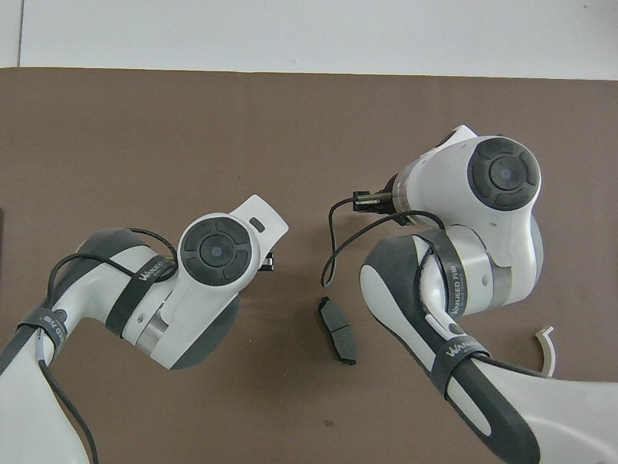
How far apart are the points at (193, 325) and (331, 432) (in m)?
0.417
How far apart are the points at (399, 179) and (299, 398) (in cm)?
39.3
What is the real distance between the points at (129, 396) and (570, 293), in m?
0.755
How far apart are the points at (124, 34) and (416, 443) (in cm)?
86.3
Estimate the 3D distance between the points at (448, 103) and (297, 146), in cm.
27.8
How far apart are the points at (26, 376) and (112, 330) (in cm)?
13.2
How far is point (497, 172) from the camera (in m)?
0.490
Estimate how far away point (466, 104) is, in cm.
92.6
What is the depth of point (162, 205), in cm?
89.3
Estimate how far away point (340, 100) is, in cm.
92.7
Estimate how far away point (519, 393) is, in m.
0.426
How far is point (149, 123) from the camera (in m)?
0.919
